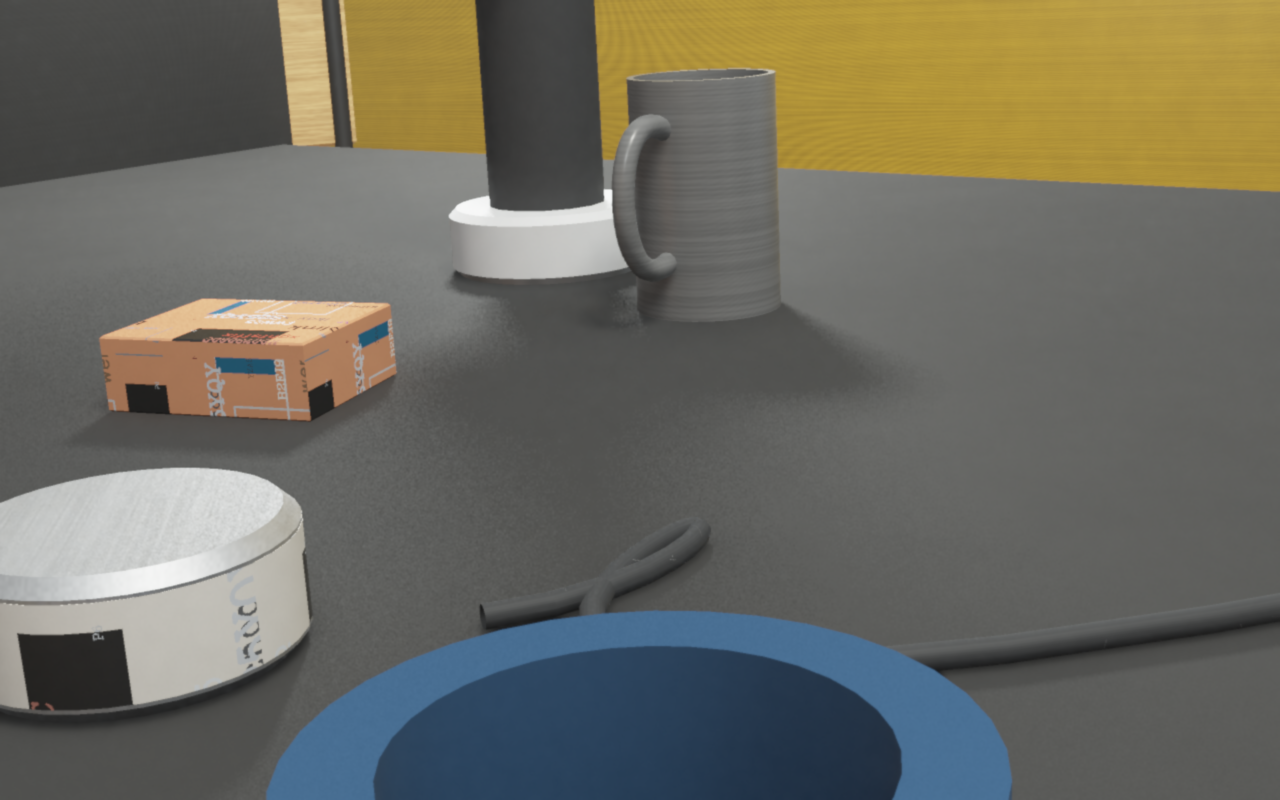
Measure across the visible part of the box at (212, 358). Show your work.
True size ≈ 11.2 cm
Edges: (102, 356), (395, 363)
Apparent size = √((395 − 102)² + (363 − 356)²) = 293 px
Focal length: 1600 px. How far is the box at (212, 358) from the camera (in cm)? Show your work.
Distance = focal length × true size ÷ apparent size = 1600 × 11.2 ÷ 293 = 61.2 cm
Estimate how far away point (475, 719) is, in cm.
26.0
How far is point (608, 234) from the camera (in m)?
0.823
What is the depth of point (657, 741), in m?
0.274
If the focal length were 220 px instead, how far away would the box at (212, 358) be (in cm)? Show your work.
Distance = focal length × true size ÷ apparent size = 220 × 11.2 ÷ 293 = 8.4 cm
